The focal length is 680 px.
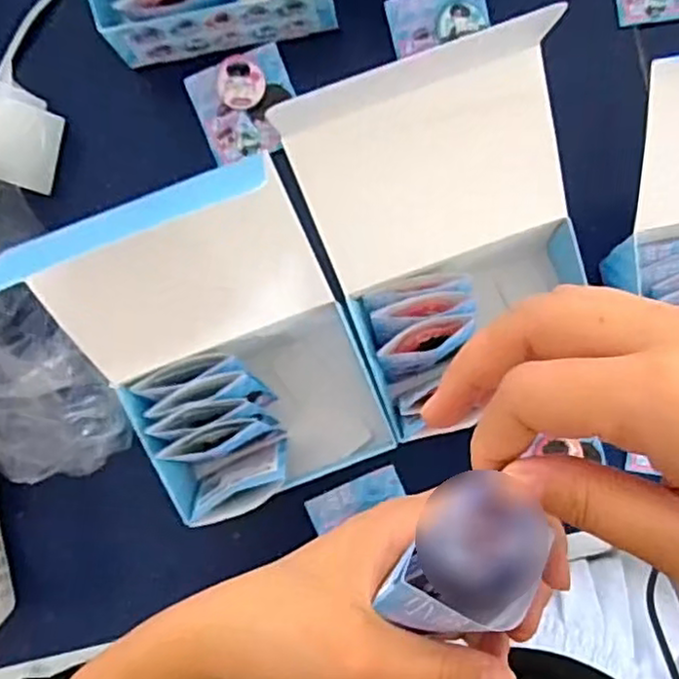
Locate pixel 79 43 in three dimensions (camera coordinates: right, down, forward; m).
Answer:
(-0.174, -0.199, 0.558)

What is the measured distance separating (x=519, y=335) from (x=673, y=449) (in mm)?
53

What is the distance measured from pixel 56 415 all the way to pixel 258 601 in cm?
31.3

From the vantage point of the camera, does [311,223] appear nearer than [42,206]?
Yes

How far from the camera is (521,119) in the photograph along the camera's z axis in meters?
0.395

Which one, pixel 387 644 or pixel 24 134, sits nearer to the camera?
pixel 387 644

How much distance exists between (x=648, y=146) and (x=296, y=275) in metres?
0.213

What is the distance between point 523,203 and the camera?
41.7 centimetres

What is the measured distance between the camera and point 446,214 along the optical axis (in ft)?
1.391

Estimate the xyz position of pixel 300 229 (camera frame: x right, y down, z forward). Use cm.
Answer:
(-1.9, -5.8, 40.4)

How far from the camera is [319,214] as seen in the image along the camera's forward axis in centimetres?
41.0

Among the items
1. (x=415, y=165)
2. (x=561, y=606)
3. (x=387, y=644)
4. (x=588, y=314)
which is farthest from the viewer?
(x=415, y=165)

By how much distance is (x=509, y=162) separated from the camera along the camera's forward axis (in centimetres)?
40.7

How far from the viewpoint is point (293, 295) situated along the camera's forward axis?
433 mm

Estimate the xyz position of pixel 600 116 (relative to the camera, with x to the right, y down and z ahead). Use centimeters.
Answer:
(19.5, -16.3, 51.3)

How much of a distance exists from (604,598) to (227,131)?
40.9 centimetres

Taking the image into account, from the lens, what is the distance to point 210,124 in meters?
0.529

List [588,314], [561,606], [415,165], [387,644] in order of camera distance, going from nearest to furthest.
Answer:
[588,314] → [387,644] → [561,606] → [415,165]

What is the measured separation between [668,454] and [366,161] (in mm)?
296

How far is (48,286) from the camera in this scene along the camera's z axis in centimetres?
39.9

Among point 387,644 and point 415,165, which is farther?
point 415,165

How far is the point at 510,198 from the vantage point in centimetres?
41.7

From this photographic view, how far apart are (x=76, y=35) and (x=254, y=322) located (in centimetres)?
25.9
